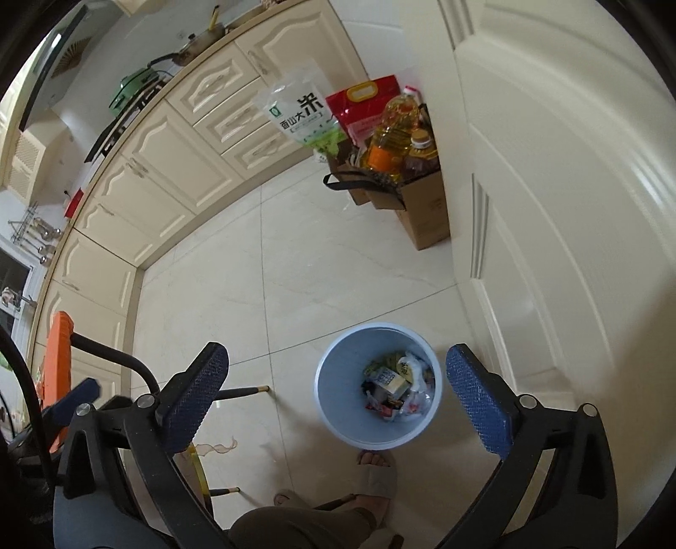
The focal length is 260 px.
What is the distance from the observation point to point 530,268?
7.71 inches

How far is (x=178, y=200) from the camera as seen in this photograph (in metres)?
1.339

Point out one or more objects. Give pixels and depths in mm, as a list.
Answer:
- cream door (549, 211): 126 mm

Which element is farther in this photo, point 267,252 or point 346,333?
point 267,252

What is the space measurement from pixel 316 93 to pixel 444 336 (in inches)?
42.14

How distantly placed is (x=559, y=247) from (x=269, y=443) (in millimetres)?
963

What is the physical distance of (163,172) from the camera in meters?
1.148

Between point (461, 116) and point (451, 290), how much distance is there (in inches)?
24.71

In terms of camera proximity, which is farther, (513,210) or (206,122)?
(206,122)

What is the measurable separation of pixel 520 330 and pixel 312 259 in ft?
2.737

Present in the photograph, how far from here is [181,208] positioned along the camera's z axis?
139.8 centimetres

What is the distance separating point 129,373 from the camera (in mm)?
1306

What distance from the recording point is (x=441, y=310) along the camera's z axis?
73.1cm

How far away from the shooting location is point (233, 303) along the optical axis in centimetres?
112.8

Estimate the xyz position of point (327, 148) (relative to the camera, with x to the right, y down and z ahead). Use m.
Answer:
(-0.035, -0.600, 1.142)

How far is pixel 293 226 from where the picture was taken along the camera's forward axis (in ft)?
3.823

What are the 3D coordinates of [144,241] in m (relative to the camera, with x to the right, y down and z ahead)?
(-1.375, -0.233, 1.512)

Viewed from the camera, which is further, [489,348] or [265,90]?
[265,90]
